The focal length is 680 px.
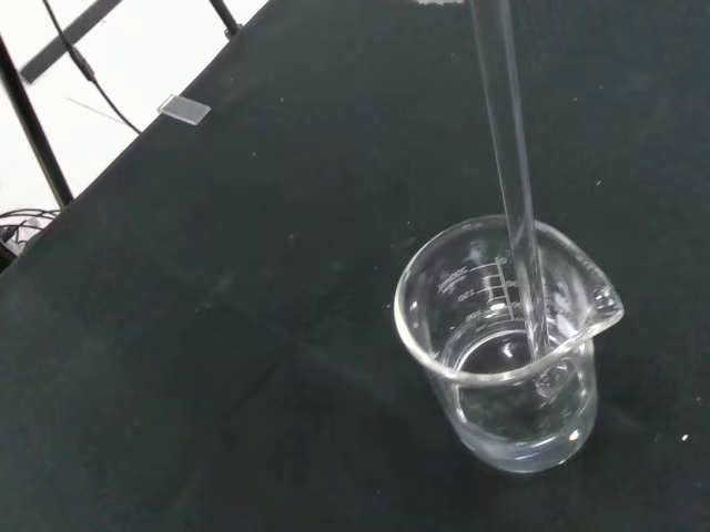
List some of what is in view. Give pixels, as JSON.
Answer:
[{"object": "beaker", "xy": [505, 354]}, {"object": "small clear tag", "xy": [182, 108]}]

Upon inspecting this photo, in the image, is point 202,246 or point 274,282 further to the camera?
point 202,246

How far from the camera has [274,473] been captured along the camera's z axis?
0.33 m

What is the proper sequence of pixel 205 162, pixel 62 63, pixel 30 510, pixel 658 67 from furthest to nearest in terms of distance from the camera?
pixel 62 63, pixel 205 162, pixel 658 67, pixel 30 510

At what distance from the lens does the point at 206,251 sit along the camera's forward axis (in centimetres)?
42.7

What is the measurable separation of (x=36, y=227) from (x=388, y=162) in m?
1.34

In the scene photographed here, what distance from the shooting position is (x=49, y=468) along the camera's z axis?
37.0 cm

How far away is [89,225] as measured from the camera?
0.47 metres

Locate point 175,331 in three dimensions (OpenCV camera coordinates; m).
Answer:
(-0.107, 0.038, 0.398)

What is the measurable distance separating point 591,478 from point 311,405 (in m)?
0.14

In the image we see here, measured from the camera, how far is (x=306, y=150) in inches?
17.80

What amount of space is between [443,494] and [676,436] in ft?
0.33

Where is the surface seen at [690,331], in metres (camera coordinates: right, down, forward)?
(0.150, 0.029, 0.309)

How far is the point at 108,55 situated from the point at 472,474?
6.965ft

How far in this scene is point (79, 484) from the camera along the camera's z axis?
35.9cm

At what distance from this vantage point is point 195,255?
1.406 ft

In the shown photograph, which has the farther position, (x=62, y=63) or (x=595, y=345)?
(x=62, y=63)

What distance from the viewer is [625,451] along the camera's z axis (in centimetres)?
28.8
